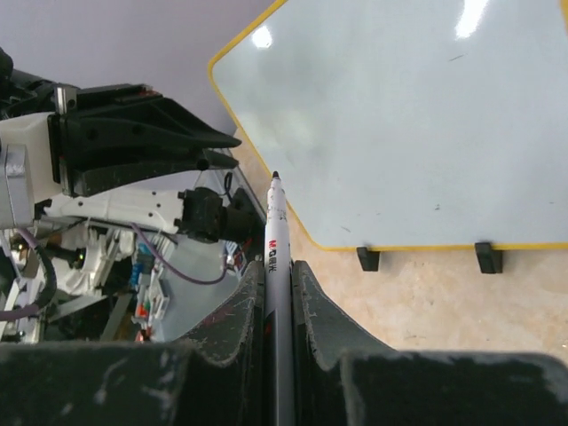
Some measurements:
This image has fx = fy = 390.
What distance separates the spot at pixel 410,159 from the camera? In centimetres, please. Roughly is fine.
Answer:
34 cm
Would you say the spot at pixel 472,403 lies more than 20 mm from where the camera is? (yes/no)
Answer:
Yes
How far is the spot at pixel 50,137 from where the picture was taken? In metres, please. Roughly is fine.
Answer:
0.26 m
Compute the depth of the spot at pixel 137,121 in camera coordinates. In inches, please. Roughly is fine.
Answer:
12 in
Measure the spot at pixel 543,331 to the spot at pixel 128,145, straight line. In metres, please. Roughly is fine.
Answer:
0.37 m
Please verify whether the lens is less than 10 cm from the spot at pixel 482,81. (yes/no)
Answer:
No
